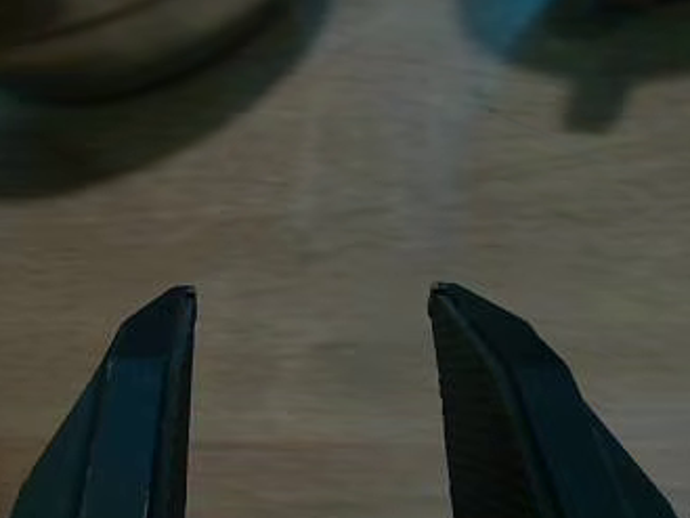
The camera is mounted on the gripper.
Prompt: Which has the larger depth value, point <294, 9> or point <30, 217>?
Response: point <294, 9>

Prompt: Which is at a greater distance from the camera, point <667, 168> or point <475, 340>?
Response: point <667, 168>

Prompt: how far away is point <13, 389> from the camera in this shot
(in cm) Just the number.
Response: 21.5

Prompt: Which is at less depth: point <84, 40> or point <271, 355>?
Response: point <271, 355>

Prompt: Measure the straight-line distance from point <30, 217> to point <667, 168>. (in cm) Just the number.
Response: 18.1

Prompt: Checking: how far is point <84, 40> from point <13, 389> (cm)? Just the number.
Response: 10.2

